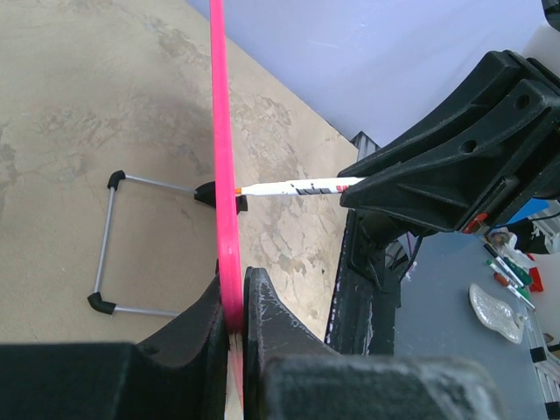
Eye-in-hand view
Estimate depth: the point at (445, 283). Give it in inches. 29.7 inches
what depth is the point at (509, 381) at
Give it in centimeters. 70.9 centimeters
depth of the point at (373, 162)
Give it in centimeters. 25.1 centimeters
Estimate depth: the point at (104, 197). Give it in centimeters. 39.0 centimeters
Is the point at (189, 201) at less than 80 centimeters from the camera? yes
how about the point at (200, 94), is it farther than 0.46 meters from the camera yes
